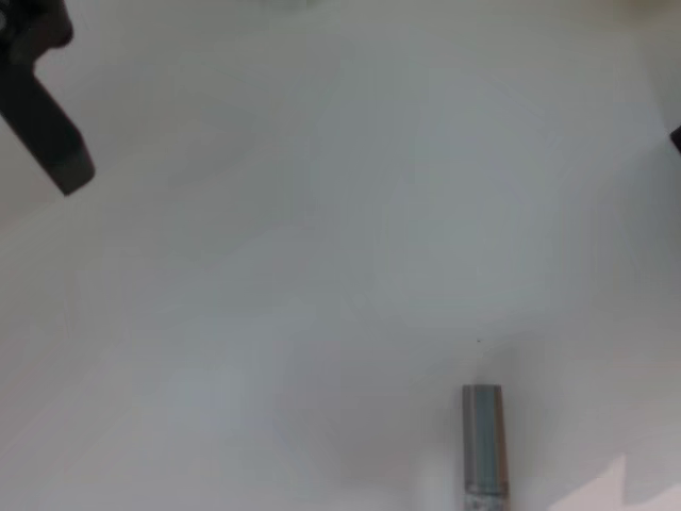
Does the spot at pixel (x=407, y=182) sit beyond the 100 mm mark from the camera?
Yes
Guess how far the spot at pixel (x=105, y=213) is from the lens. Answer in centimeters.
Roughly 22.4 cm.
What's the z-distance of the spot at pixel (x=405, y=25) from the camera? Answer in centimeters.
I'd estimate 24.1 cm.
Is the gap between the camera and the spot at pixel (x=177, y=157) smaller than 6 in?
No
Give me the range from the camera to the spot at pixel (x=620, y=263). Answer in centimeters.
Maybe 22.4 cm.
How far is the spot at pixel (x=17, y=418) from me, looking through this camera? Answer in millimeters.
It's 210 mm away.
